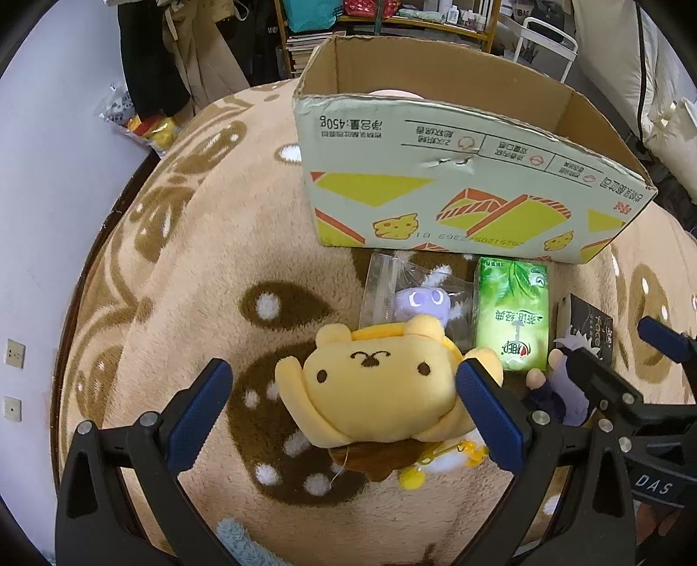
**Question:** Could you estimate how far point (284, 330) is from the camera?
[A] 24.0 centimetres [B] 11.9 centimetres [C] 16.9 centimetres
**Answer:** [C]

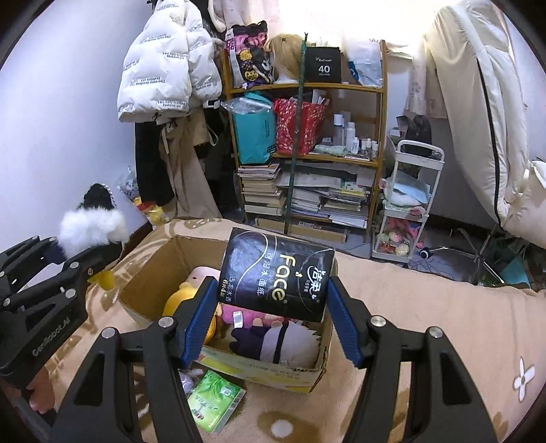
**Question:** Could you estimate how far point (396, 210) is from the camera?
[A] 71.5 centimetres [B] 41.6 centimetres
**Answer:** [A]

